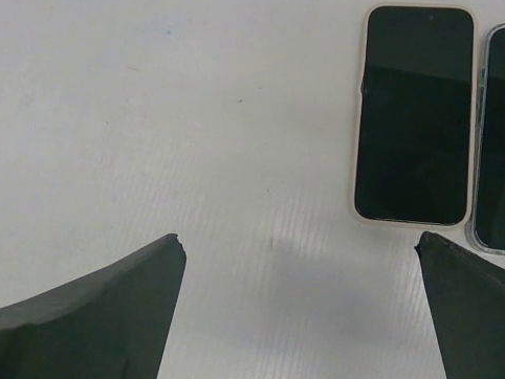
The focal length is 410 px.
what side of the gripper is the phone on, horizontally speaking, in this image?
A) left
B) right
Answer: B
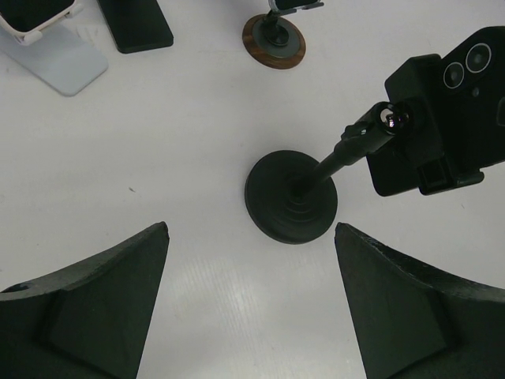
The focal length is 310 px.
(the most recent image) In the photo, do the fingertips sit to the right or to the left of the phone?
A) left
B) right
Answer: B
